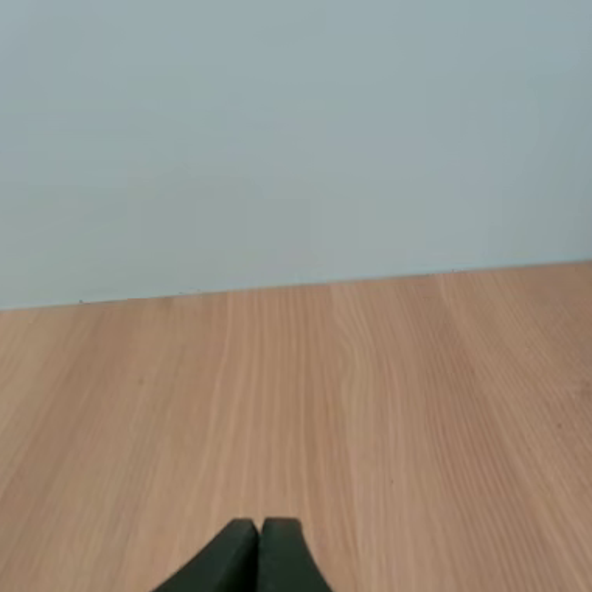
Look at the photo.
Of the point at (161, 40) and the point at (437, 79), the point at (161, 40) is higher.
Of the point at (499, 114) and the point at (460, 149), the point at (499, 114) is higher.
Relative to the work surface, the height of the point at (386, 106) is 13 cm.
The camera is 22 cm above the work surface.
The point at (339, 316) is 0 cm above the work surface.
